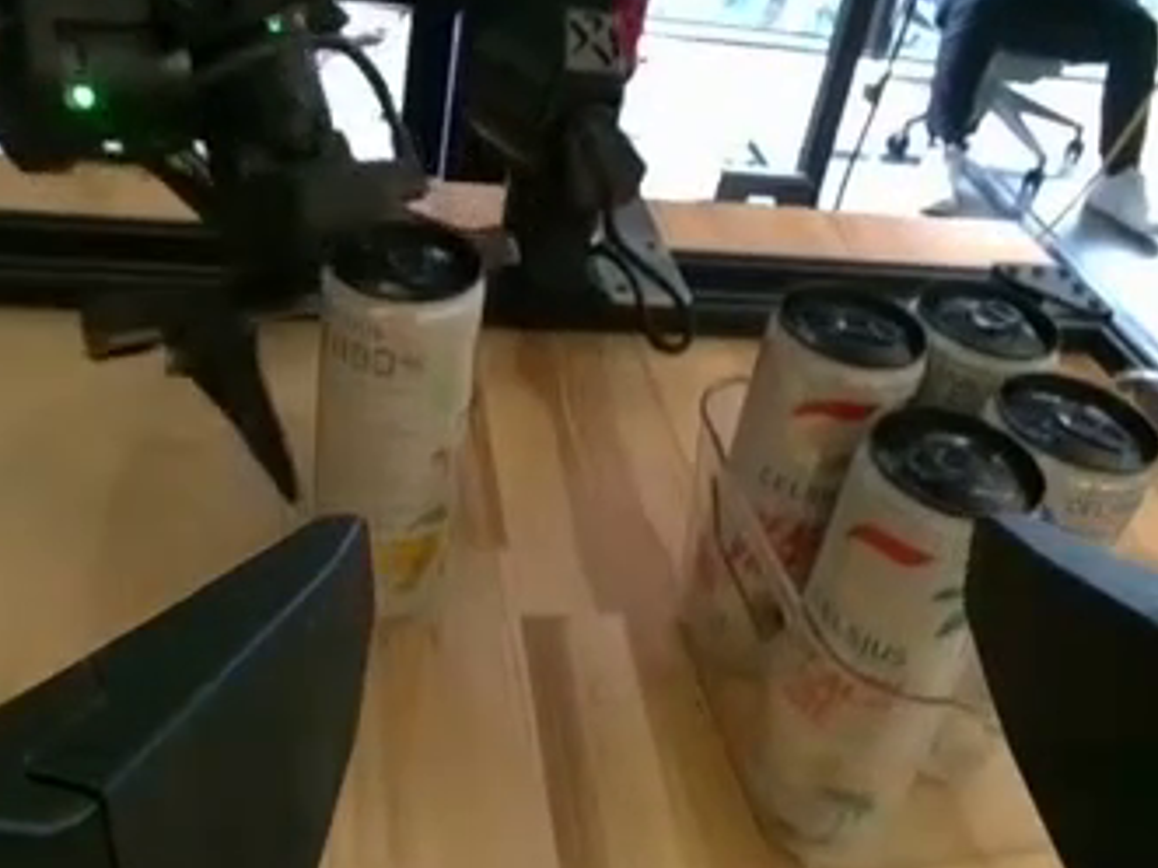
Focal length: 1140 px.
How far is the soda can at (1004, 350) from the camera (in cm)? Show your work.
Physical span ≈ 4.7 cm
Edge pixels: (932, 350), (1054, 350)
Apparent span = 1054 - 932 = 122 px
Depth = focal length · physical span / apparent span = 1140 · 4.7 / 122 = 43.9 cm
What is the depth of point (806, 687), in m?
0.381
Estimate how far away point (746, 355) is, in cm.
69.0
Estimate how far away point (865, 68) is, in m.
3.360
